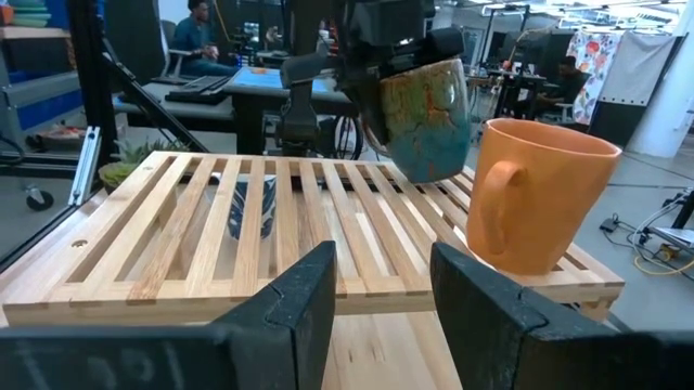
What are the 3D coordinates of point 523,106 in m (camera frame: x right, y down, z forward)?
(2.526, -1.347, 5.134)

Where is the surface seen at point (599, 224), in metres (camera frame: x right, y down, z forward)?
(2.147, 0.229, 3.018)

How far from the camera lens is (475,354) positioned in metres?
0.075

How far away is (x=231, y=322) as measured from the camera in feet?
0.202

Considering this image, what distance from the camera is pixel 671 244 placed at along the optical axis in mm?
2701

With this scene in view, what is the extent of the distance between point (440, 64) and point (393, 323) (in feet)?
1.036

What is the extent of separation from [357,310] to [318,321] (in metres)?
0.165

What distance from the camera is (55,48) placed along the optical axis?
325.6 cm

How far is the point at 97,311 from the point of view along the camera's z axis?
7.81 inches

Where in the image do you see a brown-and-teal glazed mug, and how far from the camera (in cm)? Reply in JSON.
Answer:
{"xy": [429, 108], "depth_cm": 35.3}

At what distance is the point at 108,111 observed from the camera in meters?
0.741

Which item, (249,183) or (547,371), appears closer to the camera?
(547,371)

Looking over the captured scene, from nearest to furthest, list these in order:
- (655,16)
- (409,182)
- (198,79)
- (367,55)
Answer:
(367,55) < (409,182) < (198,79) < (655,16)

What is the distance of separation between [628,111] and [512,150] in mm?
6246

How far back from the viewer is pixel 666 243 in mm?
2776

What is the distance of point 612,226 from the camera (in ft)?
9.802

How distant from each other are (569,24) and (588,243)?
3.890 meters

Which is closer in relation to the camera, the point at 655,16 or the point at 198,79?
the point at 198,79
